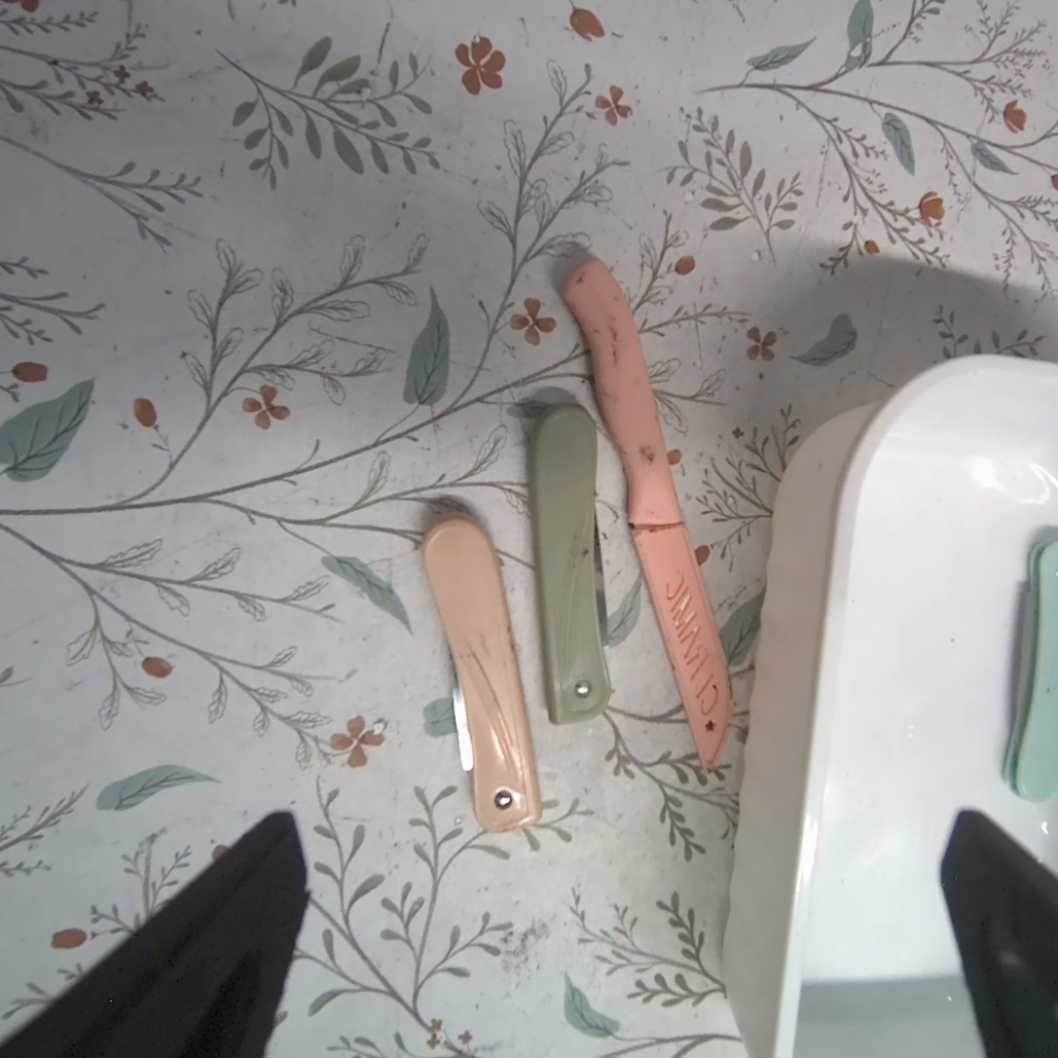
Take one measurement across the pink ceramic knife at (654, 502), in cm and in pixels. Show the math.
Physical size: about 16.7 cm
Opposite edges: (586, 262), (725, 748)
Size in the image = sqrt((725 - 586)^2 + (748 - 262)^2) = 505 px
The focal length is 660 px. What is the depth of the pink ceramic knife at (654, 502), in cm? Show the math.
Depth = focal length * physical size / size in the image = 660 * 16.7 / 505 = 21.8 cm
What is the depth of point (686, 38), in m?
0.233
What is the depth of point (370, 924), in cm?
21.4
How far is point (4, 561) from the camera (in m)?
0.189
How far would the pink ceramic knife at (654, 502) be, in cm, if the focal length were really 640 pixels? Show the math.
Depth = focal length * physical size / size in the image = 640 * 16.7 / 505 = 21.2 cm
